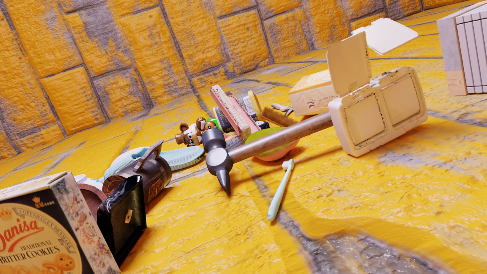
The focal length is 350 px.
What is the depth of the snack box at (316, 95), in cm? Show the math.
Edge pixels: (290, 103), (334, 89)
Actual size across the view ≈ 11.3 cm
Apparent size = √((334 - 290)² + (103 - 89)²) = 46 px
Depth = focal length · actual size / apparent size = 350 · 11.3 / 46 = 86.0 cm
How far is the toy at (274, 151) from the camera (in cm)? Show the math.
Edge pixels: (245, 143), (299, 139)
Actual size across the view ≈ 10.3 cm
Apparent size = √((299 - 245)² + (143 - 139)²) = 54 px
Depth = focal length · actual size / apparent size = 350 · 10.3 / 54 = 66.8 cm
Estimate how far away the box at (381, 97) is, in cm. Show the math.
Edge pixels: (377, 19), (377, 147)
Actual size across the view ≈ 18.6 cm
Apparent size = 147 - 19 = 128 px
Depth = focal length · actual size / apparent size = 350 · 18.6 / 128 = 50.9 cm
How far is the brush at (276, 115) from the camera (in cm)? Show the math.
Edge pixels: (262, 111), (292, 125)
Actual size across the view ≈ 7.4 cm
Apparent size = √((292 - 262)² + (125 - 111)²) = 33 px
Depth = focal length · actual size / apparent size = 350 · 7.4 / 33 = 78.5 cm
